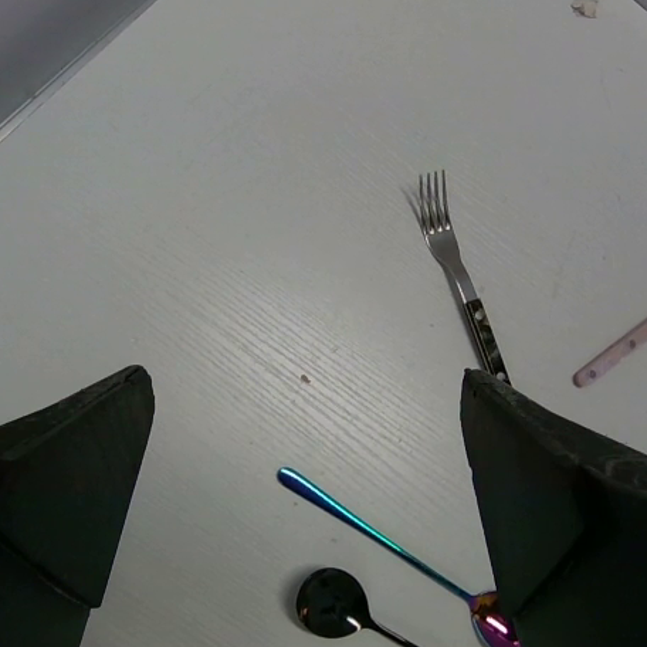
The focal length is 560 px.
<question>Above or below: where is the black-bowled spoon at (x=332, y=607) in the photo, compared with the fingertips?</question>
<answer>below</answer>
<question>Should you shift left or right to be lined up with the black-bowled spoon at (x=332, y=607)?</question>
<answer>right</answer>
